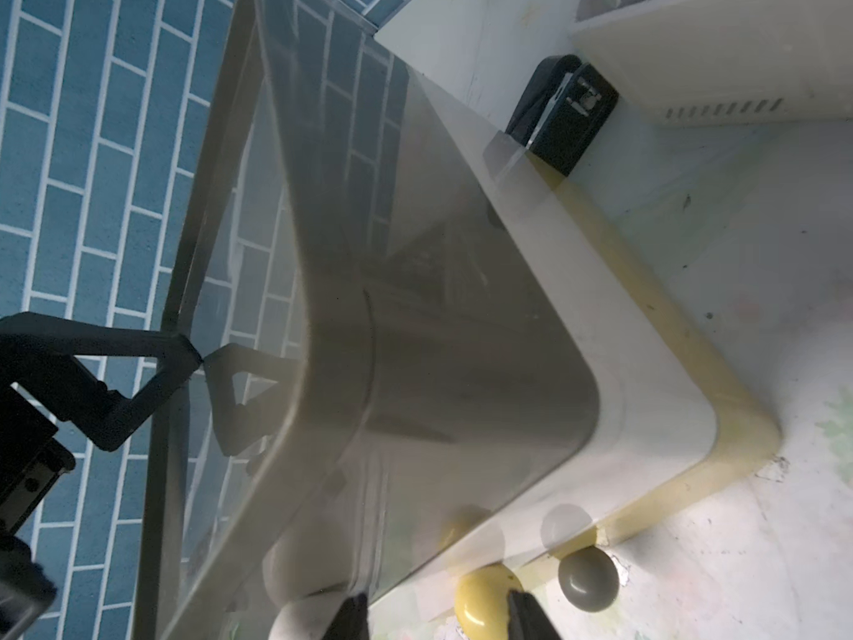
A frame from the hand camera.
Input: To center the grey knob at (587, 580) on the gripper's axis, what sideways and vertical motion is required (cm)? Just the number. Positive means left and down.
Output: [-7.6, 8.6]
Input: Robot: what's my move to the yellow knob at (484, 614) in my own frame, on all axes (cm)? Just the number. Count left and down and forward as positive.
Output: [-2.1, 6.0, 4.1]
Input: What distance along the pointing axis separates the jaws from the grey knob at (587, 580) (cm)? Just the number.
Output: 7.7
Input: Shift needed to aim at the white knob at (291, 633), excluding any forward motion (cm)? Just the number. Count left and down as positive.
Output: [3.7, 2.3]
